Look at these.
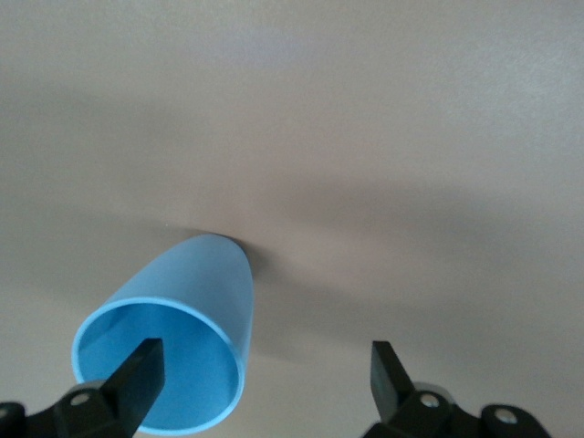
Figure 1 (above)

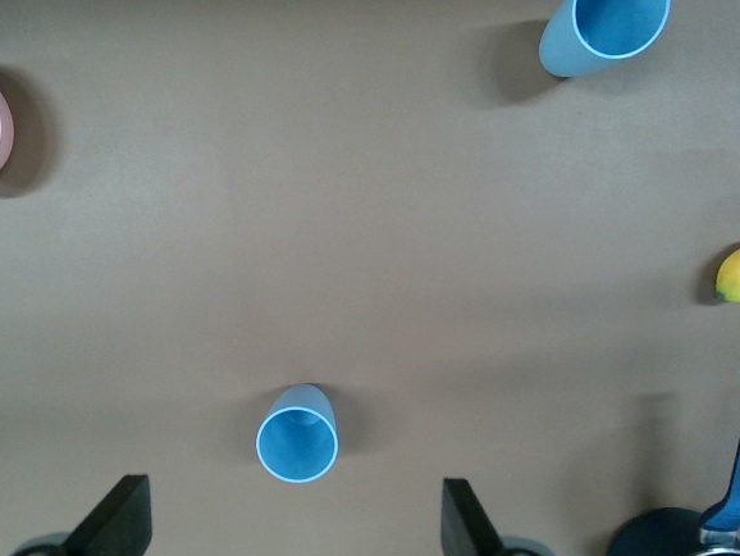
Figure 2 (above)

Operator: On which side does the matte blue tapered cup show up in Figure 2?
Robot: Right
